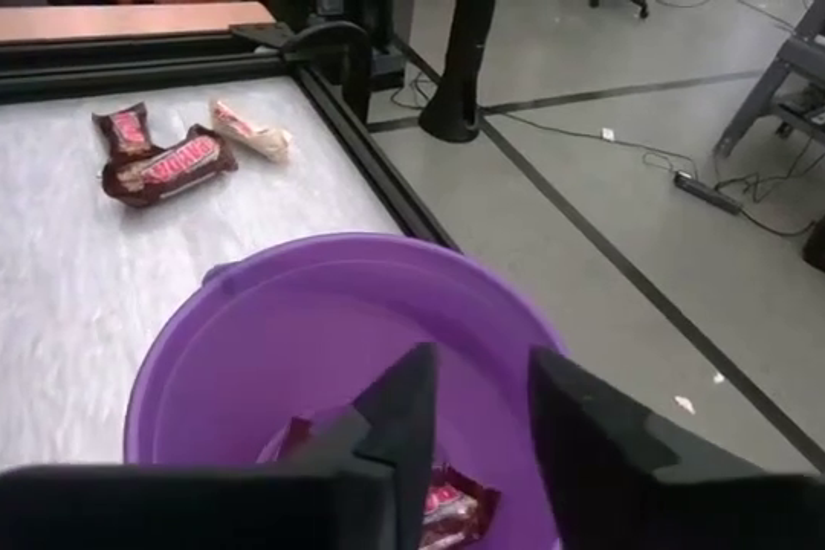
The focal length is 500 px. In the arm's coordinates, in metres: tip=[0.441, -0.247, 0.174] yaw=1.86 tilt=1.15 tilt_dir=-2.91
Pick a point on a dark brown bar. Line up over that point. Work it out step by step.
Dark brown bar: at (445, 512)
Spot straight below the gripper: below the image
Error right in the image ≈ 0.007 m
Error up in the image ≈ 0.009 m
Image right, in the arm's axes = (cos(yaw), sin(yaw)) = (cos(1.86), sin(1.86)) = (-0.285, 0.958)
Image up, in the arm's axes = (-sin(yaw), cos(yaw)) = (-0.958, -0.285)
Move = error right * image right + error up * image up = 0.007 * (-0.285, 0.958) + 0.009 * (-0.958, -0.285) = (-0.011, 0.004) m
New position = tip + move = (0.441, -0.247) + (-0.011, 0.004) = (0.430, -0.243) m
Distance to move = sqrt((-0.011)^2 + 0.004^2) = 0.012 m
Lined up already (within 0.02 m)? 0.012 < 0.02, so yes
